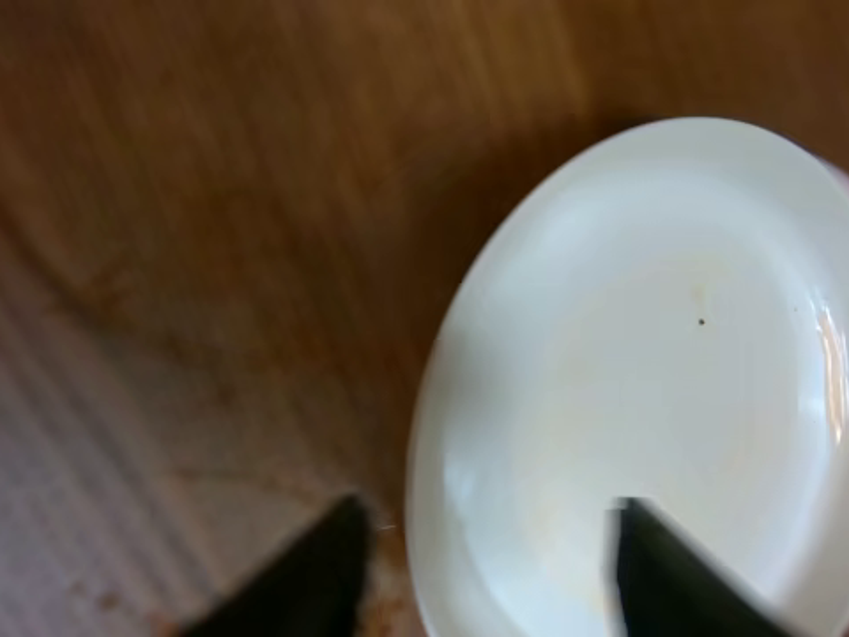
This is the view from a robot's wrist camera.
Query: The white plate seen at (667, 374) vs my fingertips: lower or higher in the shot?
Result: higher
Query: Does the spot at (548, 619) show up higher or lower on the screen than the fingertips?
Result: lower
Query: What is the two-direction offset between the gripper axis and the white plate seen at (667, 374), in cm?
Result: 6.0 to the right; 3.1 down
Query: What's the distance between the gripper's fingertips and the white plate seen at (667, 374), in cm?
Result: 11.9
